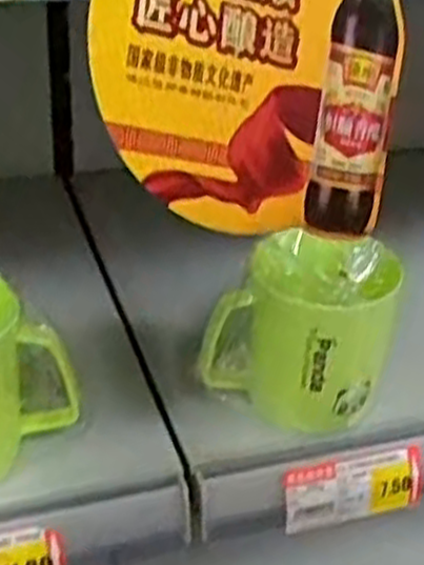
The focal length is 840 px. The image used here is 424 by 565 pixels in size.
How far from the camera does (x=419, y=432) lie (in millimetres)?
512

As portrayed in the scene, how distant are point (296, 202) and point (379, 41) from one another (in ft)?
0.18

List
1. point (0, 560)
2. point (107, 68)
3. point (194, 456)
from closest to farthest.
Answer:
point (107, 68)
point (0, 560)
point (194, 456)

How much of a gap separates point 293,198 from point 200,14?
0.06 m

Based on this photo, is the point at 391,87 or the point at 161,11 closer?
the point at 161,11

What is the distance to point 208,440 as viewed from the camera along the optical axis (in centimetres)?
48.3

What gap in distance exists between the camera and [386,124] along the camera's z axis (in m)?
0.26

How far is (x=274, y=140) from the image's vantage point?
0.24m

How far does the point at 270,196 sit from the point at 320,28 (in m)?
0.05

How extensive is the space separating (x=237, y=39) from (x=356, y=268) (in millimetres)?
262

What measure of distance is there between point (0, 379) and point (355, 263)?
0.20m

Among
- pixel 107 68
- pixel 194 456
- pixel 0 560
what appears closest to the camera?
pixel 107 68

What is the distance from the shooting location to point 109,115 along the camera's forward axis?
0.726ft

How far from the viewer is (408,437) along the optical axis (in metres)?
0.51

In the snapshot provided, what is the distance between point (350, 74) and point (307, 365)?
236 millimetres

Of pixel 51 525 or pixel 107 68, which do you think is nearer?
pixel 107 68

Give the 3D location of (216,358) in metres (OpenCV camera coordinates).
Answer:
(0.003, 0.044, 0.481)

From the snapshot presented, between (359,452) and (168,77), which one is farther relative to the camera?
(359,452)

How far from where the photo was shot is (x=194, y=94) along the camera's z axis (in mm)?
231

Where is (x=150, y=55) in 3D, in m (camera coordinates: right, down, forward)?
(-0.016, -0.059, 0.224)

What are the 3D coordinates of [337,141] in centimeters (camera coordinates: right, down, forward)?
(3.8, -4.2, 25.5)

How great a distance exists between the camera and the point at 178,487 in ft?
1.48

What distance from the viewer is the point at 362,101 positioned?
0.839 ft
